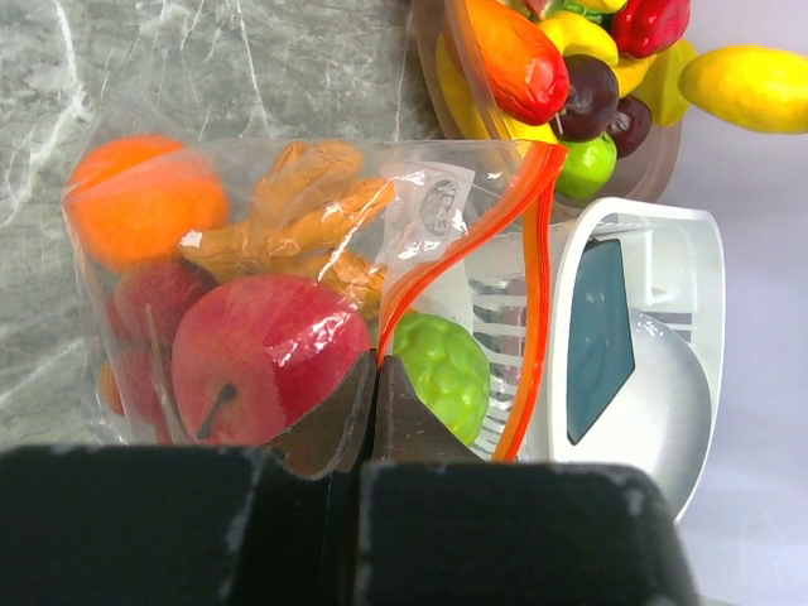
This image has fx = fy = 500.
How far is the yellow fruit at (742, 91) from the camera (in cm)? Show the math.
Actual size ≈ 6.4 cm
Endpoints: (742, 46), (742, 126)
Size in pixels = 126 − 46 = 80 px
Depth = focal length × actual size / size in pixels = 500 × 6.4 / 80 = 40.0 cm
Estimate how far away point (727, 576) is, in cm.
70.5
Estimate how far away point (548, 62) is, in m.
0.341
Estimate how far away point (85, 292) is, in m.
0.269
